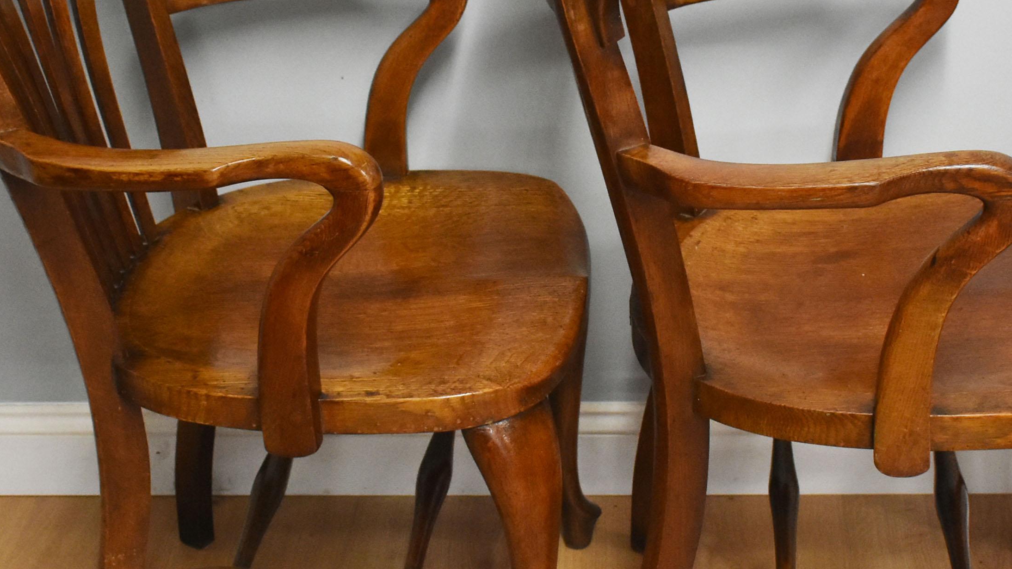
Q: What is the distance between the camera and the vertical back slat at (x=67, y=114) in m?
A: ~2.03 meters
Q: What would the solid wood seat at (x=381, y=305) measure tip to tip in m?
A: ~0.45 meters
Q: If I'm looking through this camera, how far away is the curved chair back rest at (x=588, y=3) in m?
A: ~1.78 meters
